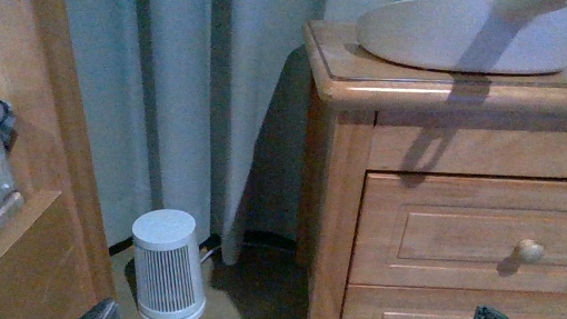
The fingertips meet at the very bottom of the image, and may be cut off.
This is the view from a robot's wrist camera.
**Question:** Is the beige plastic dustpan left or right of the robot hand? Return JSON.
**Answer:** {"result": "right"}

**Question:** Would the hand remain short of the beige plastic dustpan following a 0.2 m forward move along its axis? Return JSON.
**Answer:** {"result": true}

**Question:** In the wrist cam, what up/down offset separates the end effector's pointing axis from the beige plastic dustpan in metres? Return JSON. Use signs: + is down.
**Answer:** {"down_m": -0.024}

